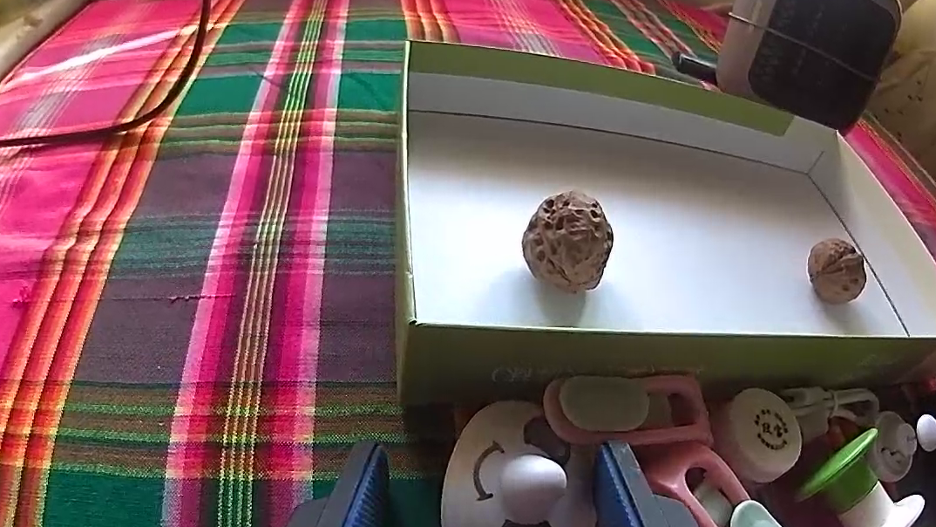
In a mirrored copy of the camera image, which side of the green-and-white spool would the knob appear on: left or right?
right

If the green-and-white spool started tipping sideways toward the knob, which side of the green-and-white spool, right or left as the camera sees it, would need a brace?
left

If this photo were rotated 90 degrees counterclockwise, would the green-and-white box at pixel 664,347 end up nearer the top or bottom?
top

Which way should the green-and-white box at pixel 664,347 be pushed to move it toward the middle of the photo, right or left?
left

